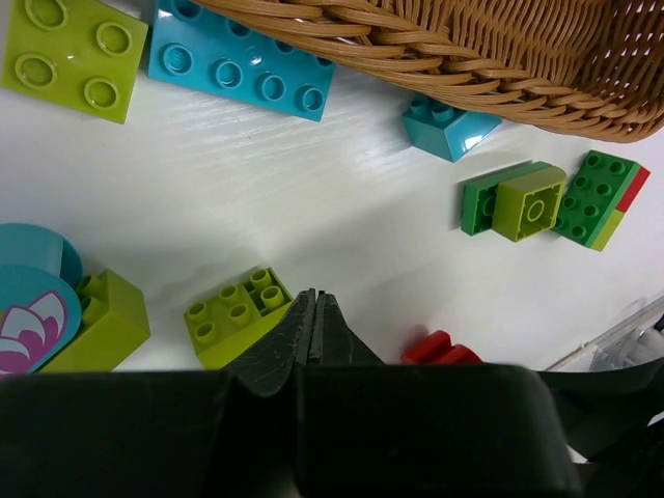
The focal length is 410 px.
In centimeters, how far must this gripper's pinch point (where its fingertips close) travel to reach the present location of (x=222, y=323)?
5.3

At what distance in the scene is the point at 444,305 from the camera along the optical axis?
28.6 centimetres

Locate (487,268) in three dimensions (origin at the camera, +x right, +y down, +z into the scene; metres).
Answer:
(0.108, 0.013, 0.290)

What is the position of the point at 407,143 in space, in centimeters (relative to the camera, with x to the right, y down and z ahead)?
(3.6, -5.4, 20.5)

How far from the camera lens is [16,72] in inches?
4.21

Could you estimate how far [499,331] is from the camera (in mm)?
341

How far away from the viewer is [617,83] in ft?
0.694

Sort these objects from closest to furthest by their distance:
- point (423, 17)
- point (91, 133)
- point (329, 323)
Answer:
1. point (329, 323)
2. point (91, 133)
3. point (423, 17)

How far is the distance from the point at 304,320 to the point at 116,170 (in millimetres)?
94

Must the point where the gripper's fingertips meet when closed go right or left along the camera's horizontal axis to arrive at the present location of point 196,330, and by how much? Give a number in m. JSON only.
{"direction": "left", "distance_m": 0.053}

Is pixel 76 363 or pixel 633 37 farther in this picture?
pixel 633 37

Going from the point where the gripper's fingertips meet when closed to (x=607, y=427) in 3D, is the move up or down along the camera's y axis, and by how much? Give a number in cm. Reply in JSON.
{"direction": "down", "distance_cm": 6.9}

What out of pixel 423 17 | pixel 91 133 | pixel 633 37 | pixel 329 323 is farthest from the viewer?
pixel 633 37

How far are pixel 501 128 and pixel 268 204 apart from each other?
14.4 cm

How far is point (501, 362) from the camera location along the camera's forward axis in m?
0.369

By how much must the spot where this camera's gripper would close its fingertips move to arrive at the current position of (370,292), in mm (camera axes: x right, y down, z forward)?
(28, 7, 94)

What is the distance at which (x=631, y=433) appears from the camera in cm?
18.9

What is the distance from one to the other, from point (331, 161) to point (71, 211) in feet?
0.351

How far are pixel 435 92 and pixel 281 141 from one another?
0.234 feet

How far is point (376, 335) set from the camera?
0.265 m

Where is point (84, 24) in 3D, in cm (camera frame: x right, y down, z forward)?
(-6.9, -6.2, 11.0)

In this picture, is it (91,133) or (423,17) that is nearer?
(91,133)

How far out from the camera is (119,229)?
0.158 m

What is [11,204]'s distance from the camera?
0.450 ft

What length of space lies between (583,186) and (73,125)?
303 mm

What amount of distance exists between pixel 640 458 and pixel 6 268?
0.817 feet

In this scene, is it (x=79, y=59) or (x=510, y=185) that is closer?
(x=79, y=59)
